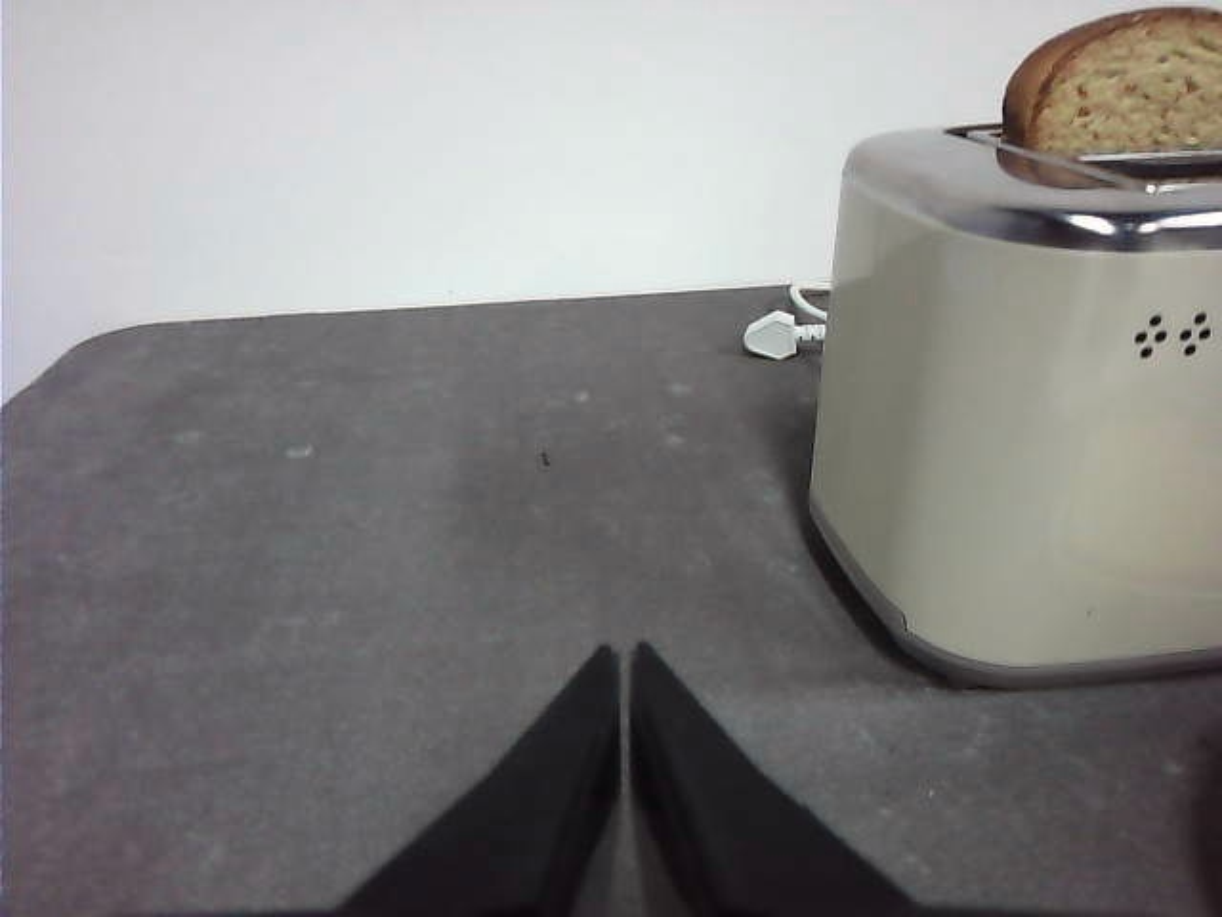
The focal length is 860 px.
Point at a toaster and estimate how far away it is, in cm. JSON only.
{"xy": [1016, 472], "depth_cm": 27.6}
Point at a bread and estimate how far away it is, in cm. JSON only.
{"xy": [1131, 81], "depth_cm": 31.8}
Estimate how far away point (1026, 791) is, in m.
0.29
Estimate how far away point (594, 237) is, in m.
0.74
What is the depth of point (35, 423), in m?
0.55
